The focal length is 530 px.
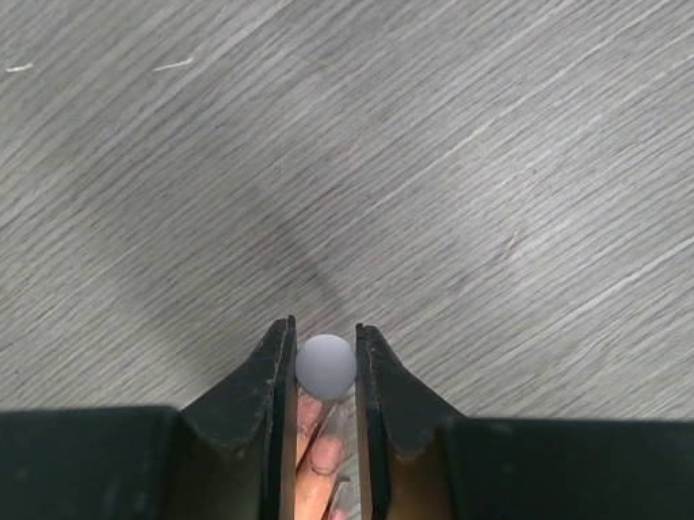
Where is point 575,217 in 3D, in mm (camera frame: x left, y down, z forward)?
(-73, -14, 170)

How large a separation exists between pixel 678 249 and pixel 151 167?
0.561 ft

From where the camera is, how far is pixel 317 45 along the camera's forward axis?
0.160 m

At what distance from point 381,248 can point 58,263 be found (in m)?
0.105

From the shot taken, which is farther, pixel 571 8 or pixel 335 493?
pixel 335 493

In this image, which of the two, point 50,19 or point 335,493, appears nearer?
point 50,19

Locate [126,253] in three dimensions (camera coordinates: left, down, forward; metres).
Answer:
(0.072, -0.002, 0.171)

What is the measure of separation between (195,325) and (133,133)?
0.211 feet

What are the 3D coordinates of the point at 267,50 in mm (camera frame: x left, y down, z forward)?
(24, -63, 160)

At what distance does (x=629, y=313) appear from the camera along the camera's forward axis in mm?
176

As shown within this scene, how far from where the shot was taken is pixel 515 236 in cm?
17.1

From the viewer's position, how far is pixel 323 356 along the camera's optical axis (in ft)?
0.414

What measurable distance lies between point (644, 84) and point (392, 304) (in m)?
0.102

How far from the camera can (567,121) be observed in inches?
6.48

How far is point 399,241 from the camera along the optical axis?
0.560ft

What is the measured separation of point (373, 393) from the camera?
0.094 meters

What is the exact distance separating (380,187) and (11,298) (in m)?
0.127

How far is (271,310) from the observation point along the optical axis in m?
0.175

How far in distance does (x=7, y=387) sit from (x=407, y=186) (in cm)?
15.2

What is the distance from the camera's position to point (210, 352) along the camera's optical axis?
177 millimetres
